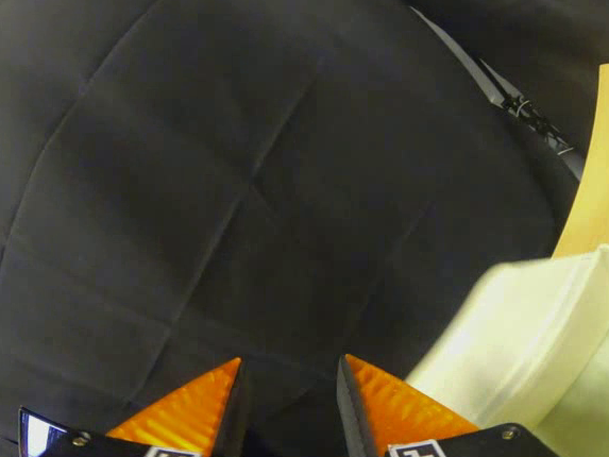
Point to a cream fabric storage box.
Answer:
(603, 349)

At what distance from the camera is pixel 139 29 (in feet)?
1.710

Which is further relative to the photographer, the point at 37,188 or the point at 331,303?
the point at 331,303

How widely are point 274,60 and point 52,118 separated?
45.5 cm

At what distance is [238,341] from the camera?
68.6cm

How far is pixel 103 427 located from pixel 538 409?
92.8cm

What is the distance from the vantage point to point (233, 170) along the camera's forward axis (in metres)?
0.624

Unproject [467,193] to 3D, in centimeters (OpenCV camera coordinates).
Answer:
(38.2, -9.1, 75.4)

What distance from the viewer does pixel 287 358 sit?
72.2cm

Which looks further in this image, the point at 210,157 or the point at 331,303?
the point at 331,303

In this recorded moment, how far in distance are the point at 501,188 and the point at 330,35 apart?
584 millimetres

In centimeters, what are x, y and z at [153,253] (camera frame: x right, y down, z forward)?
(-28.2, 5.5, 60.9)

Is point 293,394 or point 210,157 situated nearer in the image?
point 210,157

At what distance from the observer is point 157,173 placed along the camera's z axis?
1.929 ft

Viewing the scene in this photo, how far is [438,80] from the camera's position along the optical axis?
0.678m

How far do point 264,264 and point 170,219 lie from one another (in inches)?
8.00

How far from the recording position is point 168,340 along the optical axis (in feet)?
2.115

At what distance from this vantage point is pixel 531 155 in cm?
80.7
